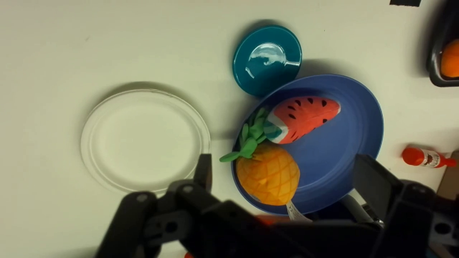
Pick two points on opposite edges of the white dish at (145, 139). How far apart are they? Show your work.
True size ≈ 17.8 cm
Opposite edges: (80, 138), (209, 143)
Apparent size = √((209 - 80)² + (143 - 138)²) = 129 px
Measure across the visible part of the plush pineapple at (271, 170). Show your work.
True size ≈ 11.6 cm
Opposite edges: (240, 133), (293, 195)
Apparent size = √((293 - 240)² + (195 - 133)²) = 82 px
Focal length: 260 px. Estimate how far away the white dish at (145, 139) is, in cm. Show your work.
Depth = focal length × true size / apparent size = 260 × 17.8 / 129 = 35.9 cm
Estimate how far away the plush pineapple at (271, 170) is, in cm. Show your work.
Depth = focal length × true size / apparent size = 260 × 11.6 / 82 = 36.8 cm
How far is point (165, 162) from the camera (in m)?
0.405
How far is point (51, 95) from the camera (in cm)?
33.4
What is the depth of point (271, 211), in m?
0.465
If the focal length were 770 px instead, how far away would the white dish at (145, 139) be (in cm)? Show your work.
Depth = focal length × true size / apparent size = 770 × 17.8 / 129 = 106.2 cm
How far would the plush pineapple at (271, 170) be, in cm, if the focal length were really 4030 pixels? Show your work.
Depth = focal length × true size / apparent size = 4030 × 11.6 / 82 = 570.1 cm
